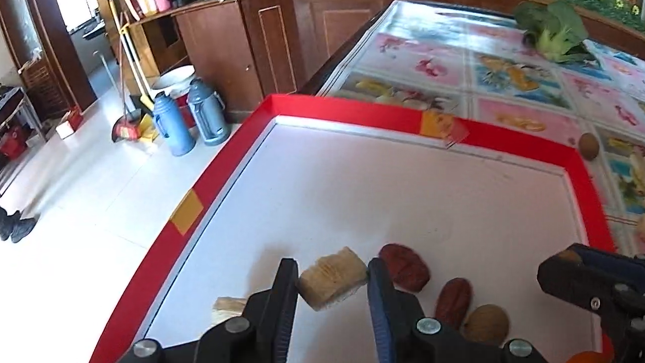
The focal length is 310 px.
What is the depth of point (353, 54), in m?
0.360
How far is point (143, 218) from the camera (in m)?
1.257
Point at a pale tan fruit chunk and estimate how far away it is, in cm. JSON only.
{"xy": [332, 280], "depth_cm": 10.5}
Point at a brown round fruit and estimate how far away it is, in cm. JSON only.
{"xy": [487, 325], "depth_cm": 11.4}
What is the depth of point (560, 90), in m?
0.295
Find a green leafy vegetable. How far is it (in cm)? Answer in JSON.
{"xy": [554, 29], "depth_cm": 32.5}
